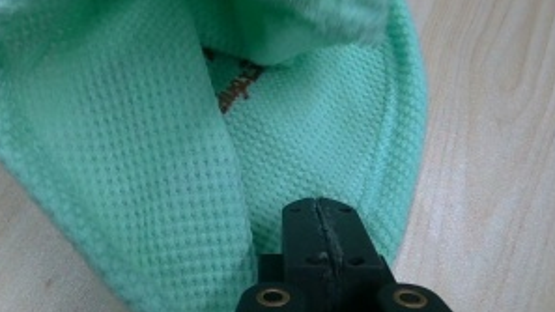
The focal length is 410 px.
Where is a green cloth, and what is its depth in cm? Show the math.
Location: (163, 139)
Endpoints: (6, 167), (417, 167)
Size in the image = 417 - 6 = 411 px
Physical size ≈ 9.7 cm
Depth = focal length × physical size / size in the image = 410 × 9.7 / 411 = 9.7 cm
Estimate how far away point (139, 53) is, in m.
0.095
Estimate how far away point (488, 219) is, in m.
0.124
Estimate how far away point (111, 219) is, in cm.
8.8
